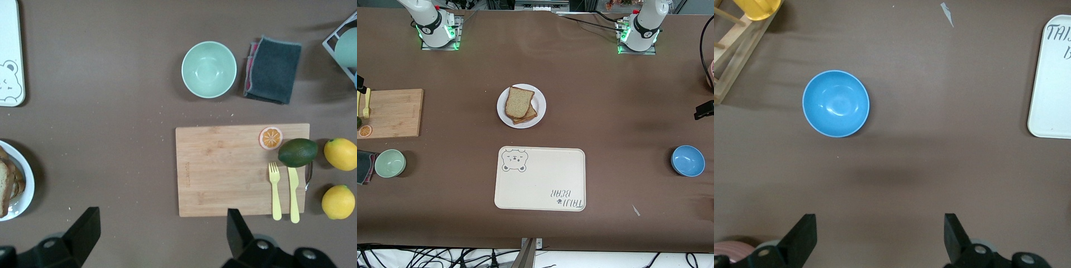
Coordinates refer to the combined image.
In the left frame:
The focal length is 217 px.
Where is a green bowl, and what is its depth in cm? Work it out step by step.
Position in the image: (209, 70)
Edges: (208, 41), (208, 98)
Apparent size = 98 - 41 = 57 px
Physical size ≈ 12.0 cm
Distance from the camera = focal length * physical size / apparent size = 217 * 12.0 / 57 = 45.7 cm
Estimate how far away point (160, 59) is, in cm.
52.0
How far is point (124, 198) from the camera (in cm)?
58.1
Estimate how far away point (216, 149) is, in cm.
53.7
